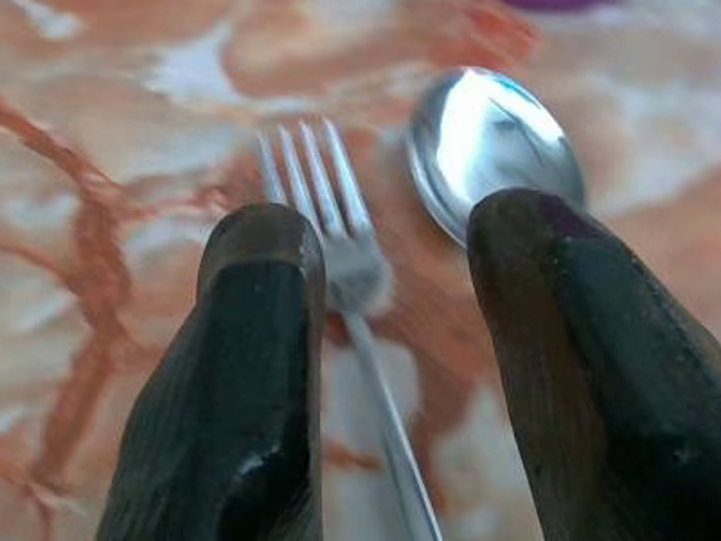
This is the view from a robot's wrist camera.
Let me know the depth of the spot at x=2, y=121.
around 23.3 centimeters
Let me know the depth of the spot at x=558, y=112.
around 20.8 centimeters
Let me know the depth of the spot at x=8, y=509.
around 14.8 centimeters
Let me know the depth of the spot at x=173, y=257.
around 18.8 centimeters
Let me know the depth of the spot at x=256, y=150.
around 21.1 centimeters
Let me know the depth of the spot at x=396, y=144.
around 20.6 centimeters
